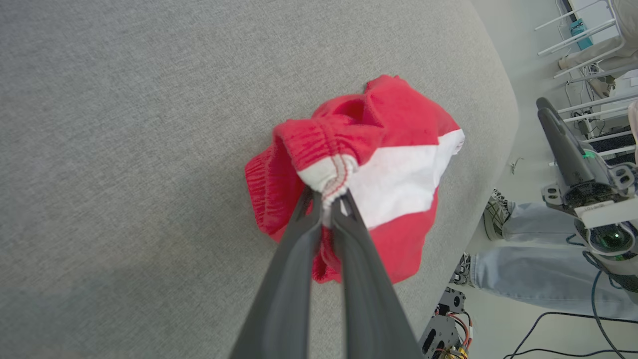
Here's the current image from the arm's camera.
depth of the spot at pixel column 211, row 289 15.7 centimeters
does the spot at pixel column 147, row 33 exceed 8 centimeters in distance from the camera yes
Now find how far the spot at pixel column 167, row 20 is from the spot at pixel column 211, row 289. 19.4 centimeters
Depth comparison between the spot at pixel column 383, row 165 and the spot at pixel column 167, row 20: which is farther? the spot at pixel column 167, row 20
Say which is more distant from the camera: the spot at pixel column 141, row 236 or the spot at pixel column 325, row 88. the spot at pixel column 325, row 88
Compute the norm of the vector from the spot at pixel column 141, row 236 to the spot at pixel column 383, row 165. 14.6 centimeters
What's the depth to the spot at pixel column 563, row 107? 203.7 centimeters
